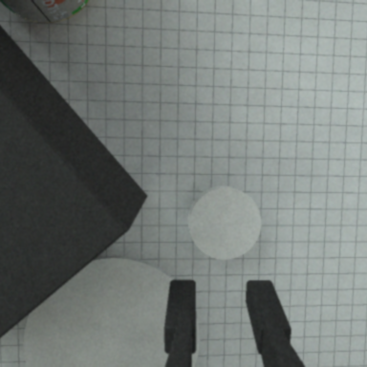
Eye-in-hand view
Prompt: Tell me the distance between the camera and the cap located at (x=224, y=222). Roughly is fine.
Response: 6 inches.

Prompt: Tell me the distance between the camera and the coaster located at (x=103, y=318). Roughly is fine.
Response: 7 inches.

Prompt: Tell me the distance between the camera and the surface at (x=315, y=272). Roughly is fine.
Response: 7 inches.

